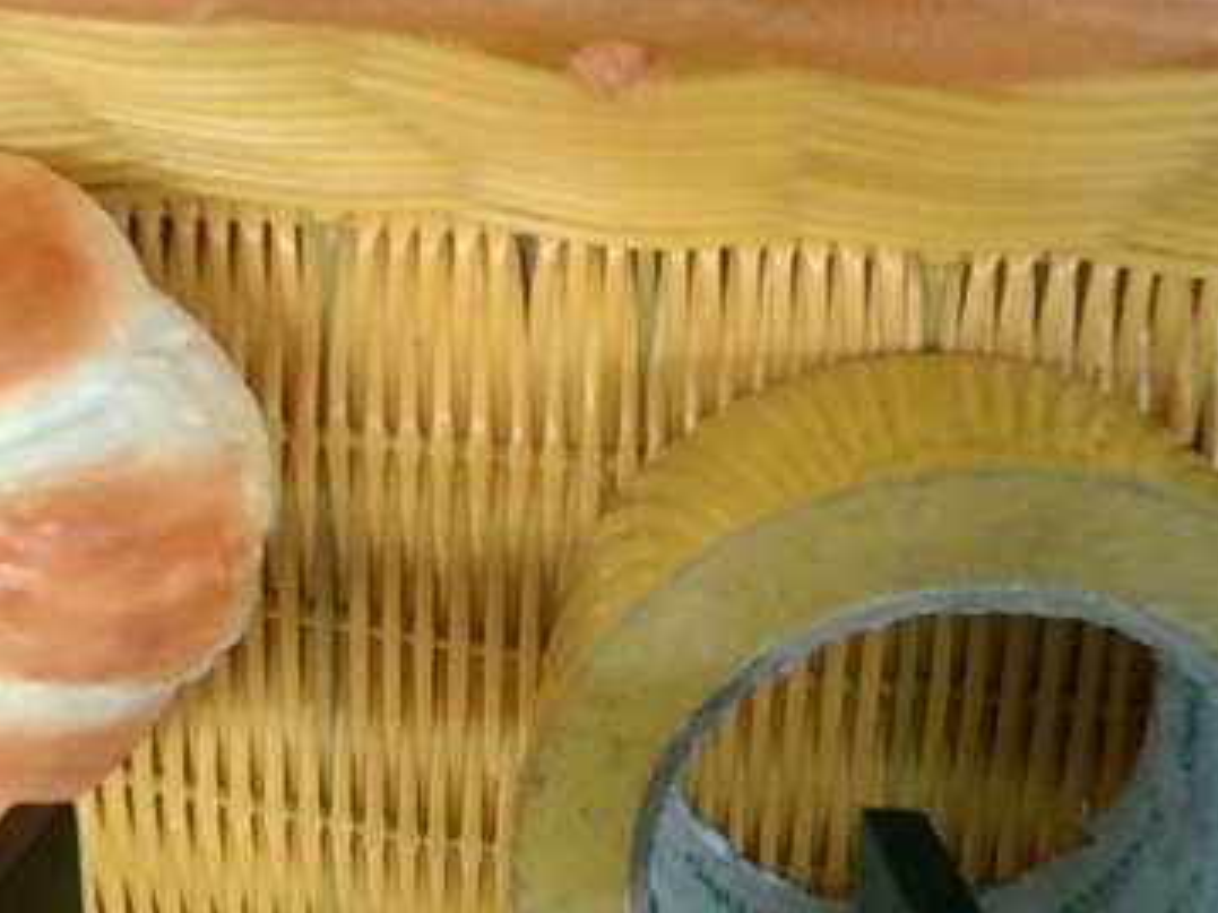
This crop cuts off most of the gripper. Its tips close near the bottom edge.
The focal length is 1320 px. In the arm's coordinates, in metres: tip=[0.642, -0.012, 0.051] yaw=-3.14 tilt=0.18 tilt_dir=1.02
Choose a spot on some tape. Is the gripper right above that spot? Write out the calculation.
Tape: at (999, 748)
Spot straight below the gripper: (512, 708)
Error right in the picture ~ 0.076 m
Error up in the picture ~ -0.006 m
Picture right, in the arm's axes = (cos(yaw), sin(yaw)) = (cos(-3.14), sin(-3.14)) = (-1.000, -0.002)
Picture up, in the arm's axes = (-sin(yaw), cos(yaw)) = (0.002, -1.000)
Move = error right * picture right + error up * picture up = 0.076 * (-1.000, -0.002) + (-0.006) * (0.002, -1.000) = (-0.076, 0.006) m
New position = tip + move = (0.642, -0.012) + (-0.076, 0.006) = (0.566, -0.006) m
Length of the move = sqrt((-0.076)**2 + 0.006**2) = 0.076 m
Lined up (within 0.02 m)? 0.076 >= 0.02, so no
